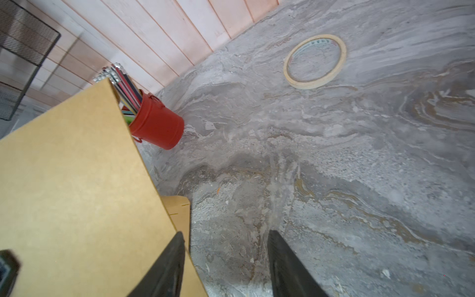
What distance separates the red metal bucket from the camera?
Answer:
0.363 m
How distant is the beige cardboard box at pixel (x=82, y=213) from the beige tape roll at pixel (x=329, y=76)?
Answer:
0.329 m
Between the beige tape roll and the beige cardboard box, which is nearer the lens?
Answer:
the beige cardboard box
